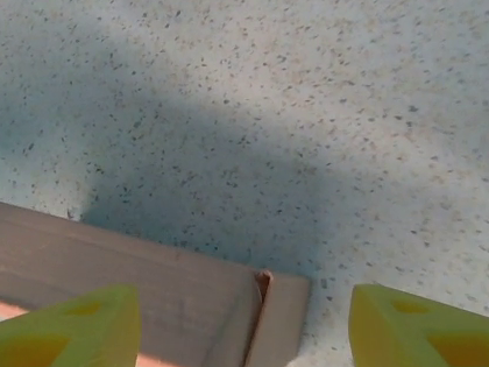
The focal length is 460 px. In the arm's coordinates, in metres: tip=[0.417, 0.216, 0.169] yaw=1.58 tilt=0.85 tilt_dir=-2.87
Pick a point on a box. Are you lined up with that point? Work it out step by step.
Box: at (94, 261)
Where the gripper would land if it went straight down: (329, 304)
Error right in the picture ≈ -0.064 m
Error up in the picture ≈ 0.014 m
Picture right, in the arm's axes = (cos(yaw), sin(yaw)) = (cos(1.58), sin(1.58)) = (-0.009, 1.000)
Picture up, in the arm's axes = (-sin(yaw), cos(yaw)) = (-1.000, -0.009)
Move = error right × picture right + error up × picture up = -0.064 × (-0.009, 1.000) + 0.014 × (-1.000, -0.009) = (-0.013, -0.064) m
Goal = tip + move = (0.417, 0.216) + (-0.013, -0.064) = (0.404, 0.152) m
Length of the move = √((-0.013)² + (-0.064)²) = 0.065 m
Lined up (within 0.02 m)? 0.065 ≥ 0.02, so no
